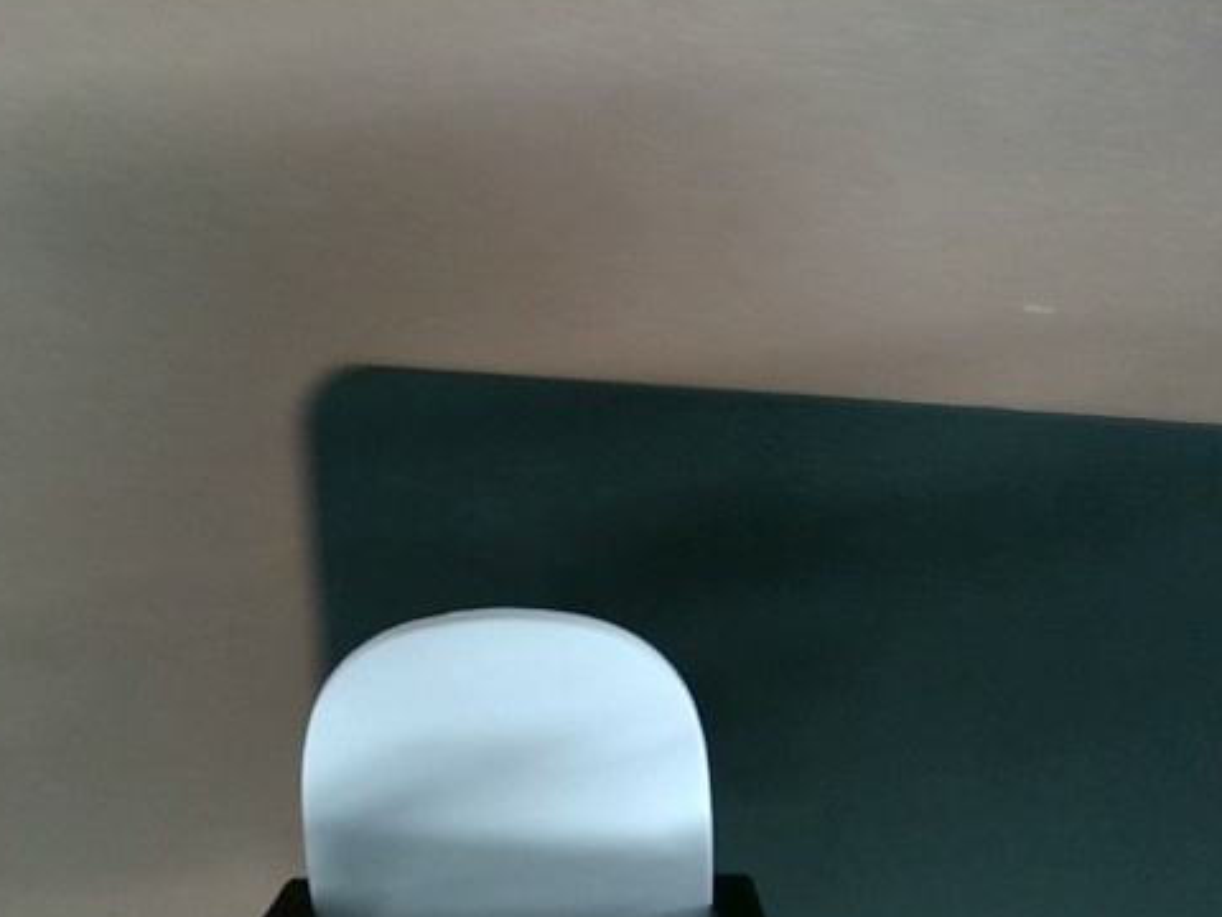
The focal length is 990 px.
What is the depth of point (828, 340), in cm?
16.4
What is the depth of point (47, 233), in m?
0.157
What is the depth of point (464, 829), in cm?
14.2
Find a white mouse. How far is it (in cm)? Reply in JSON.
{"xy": [510, 785], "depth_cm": 14.0}
